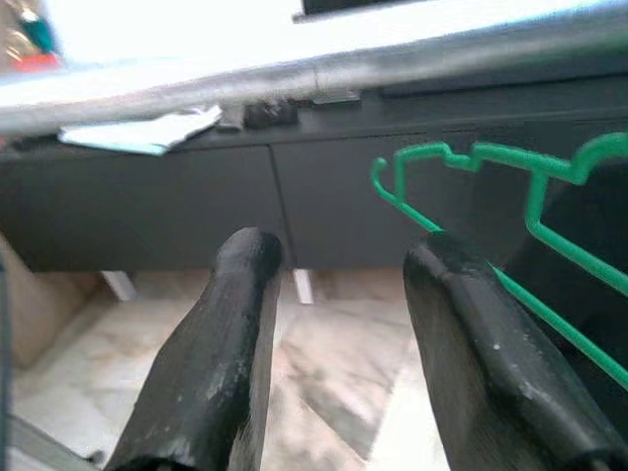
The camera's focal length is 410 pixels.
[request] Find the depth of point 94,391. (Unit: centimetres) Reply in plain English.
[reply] Measured from the camera, point 94,391 is 100.2 cm away.
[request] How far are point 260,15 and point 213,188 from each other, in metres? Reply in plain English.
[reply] As the crow flies, point 260,15 to point 213,188 is 0.478 m.
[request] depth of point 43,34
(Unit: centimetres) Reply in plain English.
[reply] Point 43,34 is at a depth of 110.0 cm.
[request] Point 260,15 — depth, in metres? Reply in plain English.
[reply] In this image, the depth of point 260,15 is roughly 0.998 m.
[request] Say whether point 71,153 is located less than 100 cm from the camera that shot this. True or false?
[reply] true
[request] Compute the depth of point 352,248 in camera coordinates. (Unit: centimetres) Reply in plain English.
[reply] The z-distance from the camera to point 352,248 is 88.0 cm.
